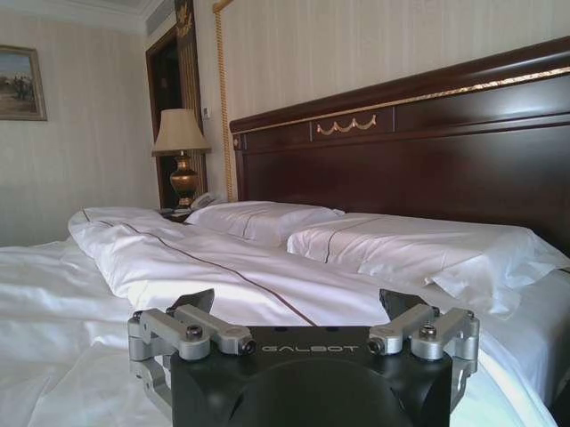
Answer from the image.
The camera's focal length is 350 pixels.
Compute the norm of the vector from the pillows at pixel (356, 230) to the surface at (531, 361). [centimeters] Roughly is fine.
58 cm
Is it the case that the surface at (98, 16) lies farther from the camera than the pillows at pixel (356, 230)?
Yes
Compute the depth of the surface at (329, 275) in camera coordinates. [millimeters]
601 mm
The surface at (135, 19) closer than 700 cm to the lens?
Yes
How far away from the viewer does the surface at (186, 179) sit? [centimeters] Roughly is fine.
256 cm
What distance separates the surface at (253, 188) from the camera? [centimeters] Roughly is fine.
223 cm
